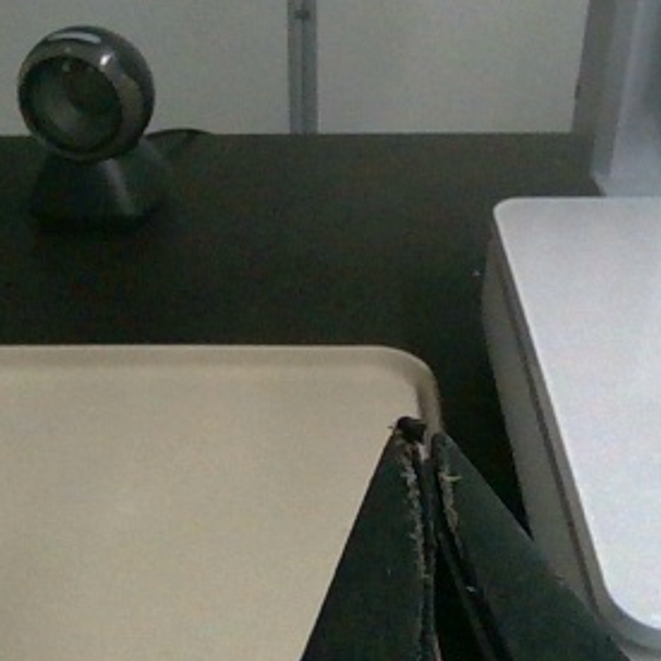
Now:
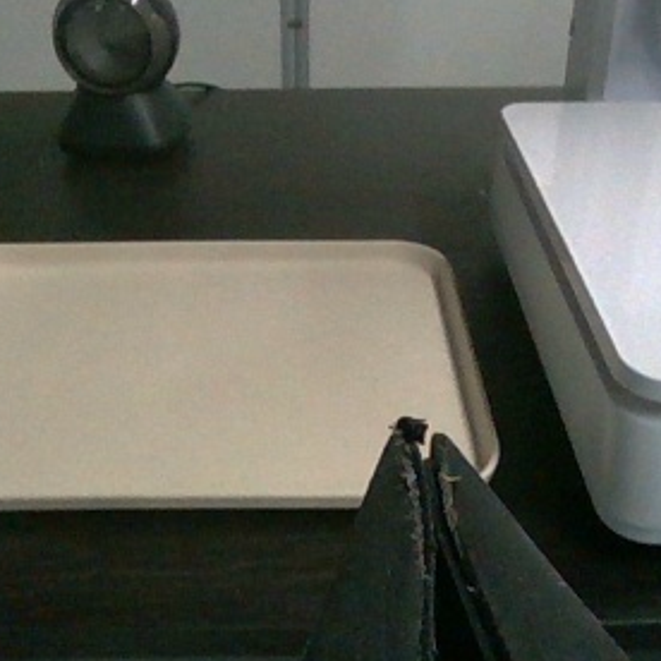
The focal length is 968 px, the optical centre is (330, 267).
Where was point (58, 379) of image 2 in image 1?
[4, 523]
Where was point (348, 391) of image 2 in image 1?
[316, 546]
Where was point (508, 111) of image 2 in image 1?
[501, 209]
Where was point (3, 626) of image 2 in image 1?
out of view
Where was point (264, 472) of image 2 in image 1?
[217, 657]
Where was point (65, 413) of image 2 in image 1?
[8, 569]
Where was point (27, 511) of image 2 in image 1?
out of view
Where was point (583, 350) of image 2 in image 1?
[567, 549]
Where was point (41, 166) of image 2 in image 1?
[10, 234]
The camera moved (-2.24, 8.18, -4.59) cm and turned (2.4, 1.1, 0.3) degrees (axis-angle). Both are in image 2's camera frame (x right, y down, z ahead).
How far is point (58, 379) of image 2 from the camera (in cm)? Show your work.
Same point in image 1: (4, 523)
Lens distortion: small
Without the rotation = (4, 523) rotated by (-2.4, -1.1, -0.3) degrees = (-19, 571)
Disparity in y = 571 - 379 = 192 px
Pixels from centre = 571 - 267 = 304 px
Depth = (focal length · move down - pixels from centre · move ahead) / disparity = (968 · 8.18 - 304 · (-4.59)) / 192 = (7918.24 - (-1395.36)) / 192 = 9313.6 / 192 = 48.5 cm
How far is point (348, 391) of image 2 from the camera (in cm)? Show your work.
Same point in image 1: (316, 546)
Lens distortion: small
Without the rotation = (316, 546) rotated by (-2.4, -1.1, -0.3) degrees = (299, 591)
Disparity in y = 591 - 391 = 200 px
Pixels from centre = 591 - 267 = 324 px
Depth = (focal length · move down - pixels from centre · move ahead) / disparity = (968 · 8.18 - 324 · (-4.59)) / 200 = (7918.24 - (-1487.16)) / 200 = 9405.4 / 200 = 47.0 cm
